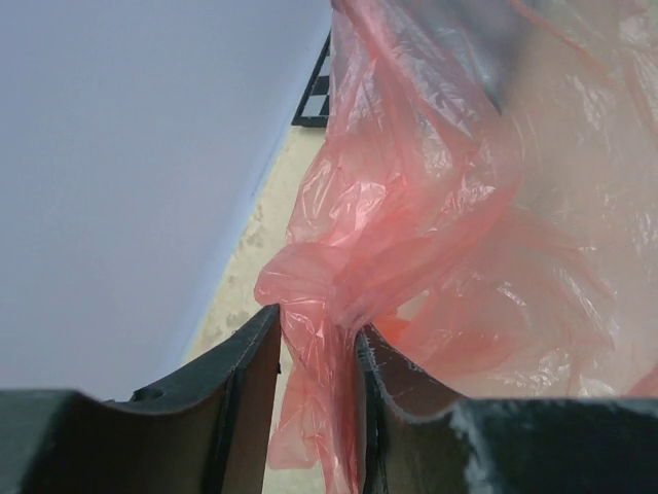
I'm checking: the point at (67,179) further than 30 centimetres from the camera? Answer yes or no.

Yes

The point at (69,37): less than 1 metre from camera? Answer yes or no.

Yes

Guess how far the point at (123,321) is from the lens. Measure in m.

0.575 metres

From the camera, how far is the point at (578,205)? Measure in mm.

341 millimetres

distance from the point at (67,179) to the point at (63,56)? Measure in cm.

13.9 centimetres

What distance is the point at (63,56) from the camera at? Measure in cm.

45.0 centimetres

